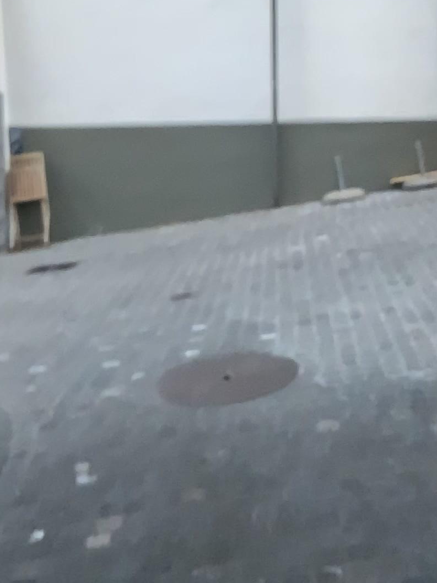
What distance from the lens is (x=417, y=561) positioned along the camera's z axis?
104 inches

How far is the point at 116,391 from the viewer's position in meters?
4.48

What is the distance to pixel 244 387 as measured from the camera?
4.27 meters

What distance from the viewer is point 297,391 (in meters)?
4.11

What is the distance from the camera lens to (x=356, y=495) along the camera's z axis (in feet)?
10.1

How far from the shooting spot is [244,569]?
8.93 ft

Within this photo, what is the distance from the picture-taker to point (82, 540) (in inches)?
119
